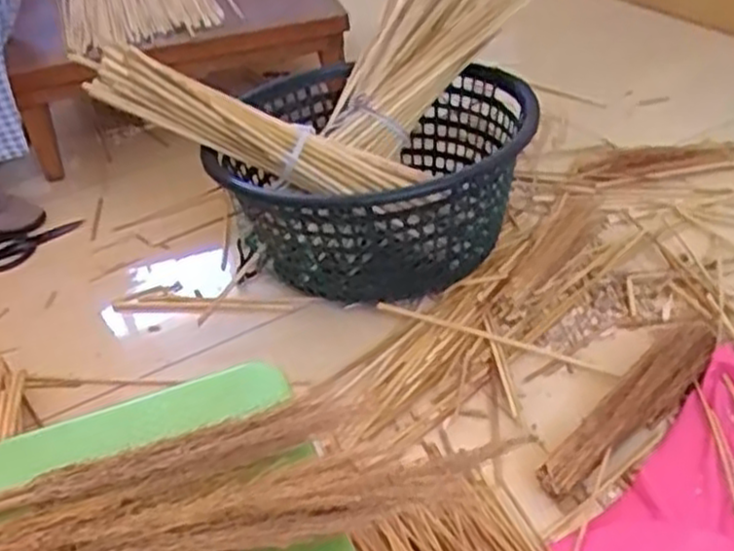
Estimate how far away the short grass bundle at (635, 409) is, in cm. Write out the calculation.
Edge pixels: (710, 328), (550, 496)
Real size ≈ 27.8 cm
Apparent size = √((710 - 550)² + (496 - 328)²) = 232 px
Focal length ≈ 770 px
Depth = focal length · real size / apparent size = 770 · 27.8 / 232 = 92.3 cm
